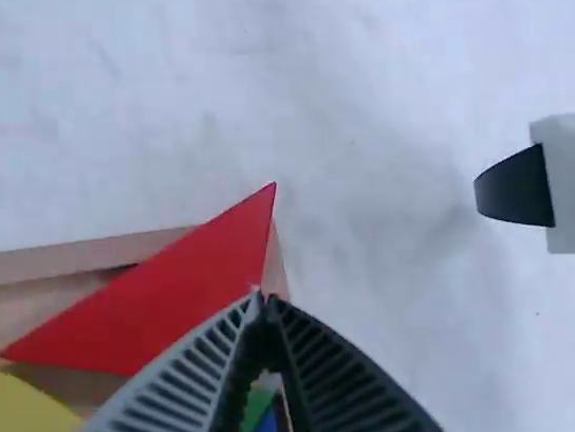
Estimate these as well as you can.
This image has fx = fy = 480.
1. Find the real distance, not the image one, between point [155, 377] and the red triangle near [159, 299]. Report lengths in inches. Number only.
2
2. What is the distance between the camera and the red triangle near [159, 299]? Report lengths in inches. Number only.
6
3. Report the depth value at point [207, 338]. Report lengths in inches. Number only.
4
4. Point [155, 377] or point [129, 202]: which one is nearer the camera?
point [155, 377]
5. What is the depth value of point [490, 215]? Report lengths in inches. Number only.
6
